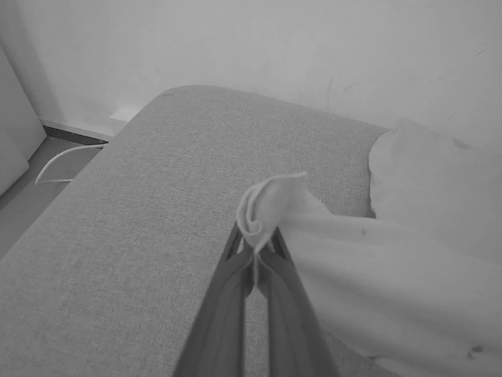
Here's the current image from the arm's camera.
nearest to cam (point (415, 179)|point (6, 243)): point (415, 179)
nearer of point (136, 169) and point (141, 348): point (141, 348)
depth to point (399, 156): 32.6 cm
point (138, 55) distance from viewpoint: 58.7 cm
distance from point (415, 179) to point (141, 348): 32.1 cm
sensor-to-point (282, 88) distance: 56.6 cm
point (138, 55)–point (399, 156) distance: 58.4 cm
